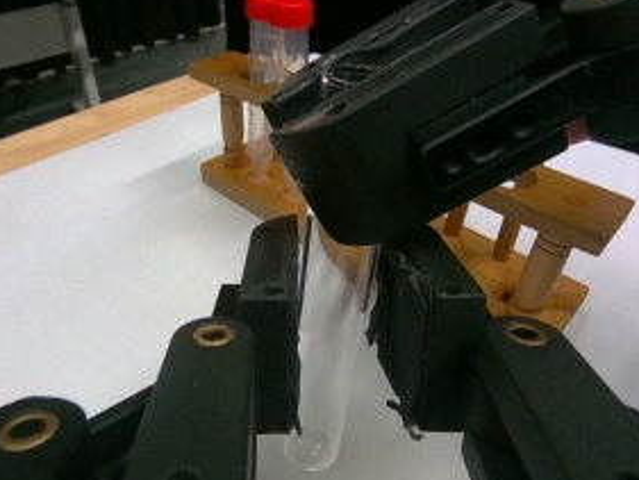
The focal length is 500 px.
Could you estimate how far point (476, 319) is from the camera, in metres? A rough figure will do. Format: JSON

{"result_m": 0.07}

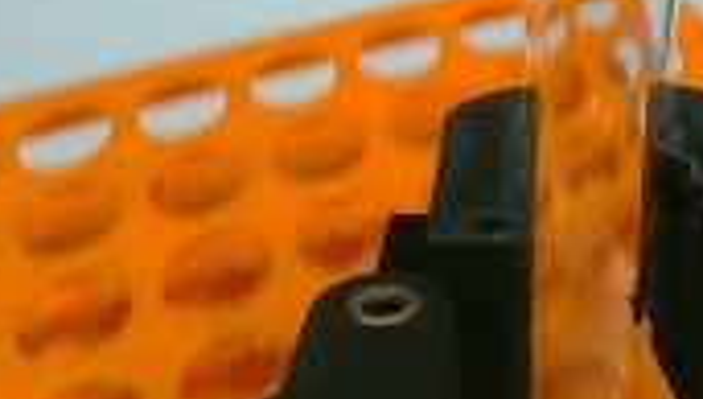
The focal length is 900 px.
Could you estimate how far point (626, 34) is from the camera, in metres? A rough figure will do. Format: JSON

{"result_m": 0.07}

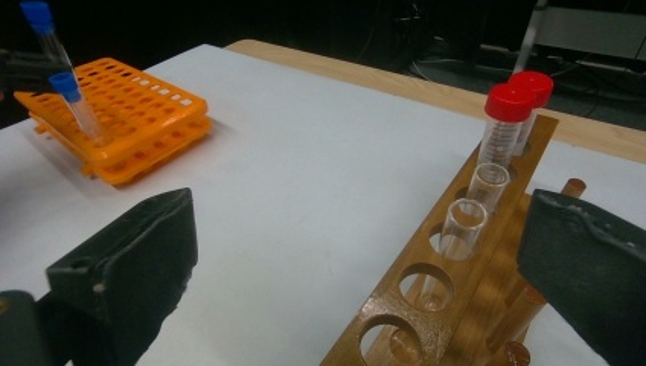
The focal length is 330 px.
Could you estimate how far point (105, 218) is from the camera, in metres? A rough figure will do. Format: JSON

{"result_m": 0.30}

